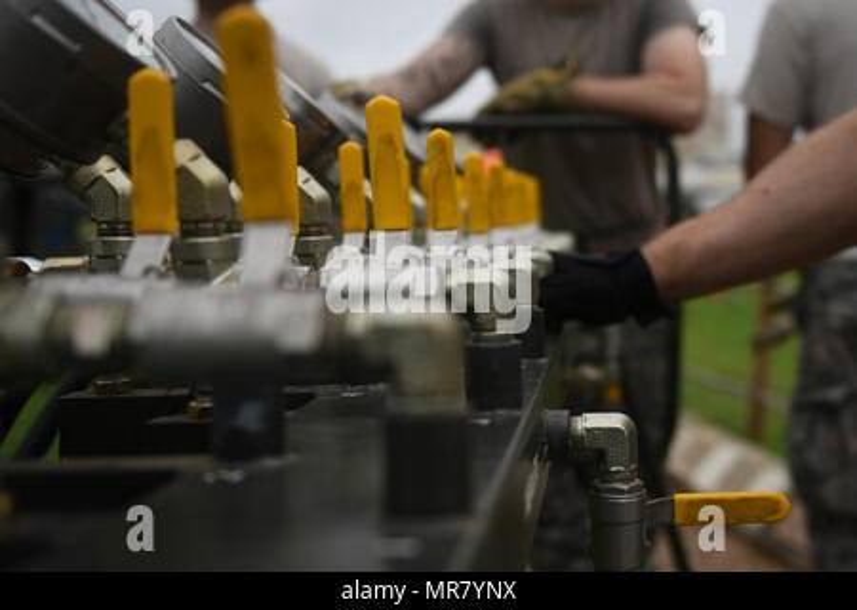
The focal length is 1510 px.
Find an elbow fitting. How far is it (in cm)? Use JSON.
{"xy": [608, 443], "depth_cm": 86.5}
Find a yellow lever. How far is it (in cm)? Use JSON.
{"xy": [256, 119], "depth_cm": 66.1}
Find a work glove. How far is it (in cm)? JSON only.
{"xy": [602, 290], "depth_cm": 120.8}
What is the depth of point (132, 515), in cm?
67.8
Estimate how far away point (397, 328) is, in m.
0.668
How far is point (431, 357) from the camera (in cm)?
66.8
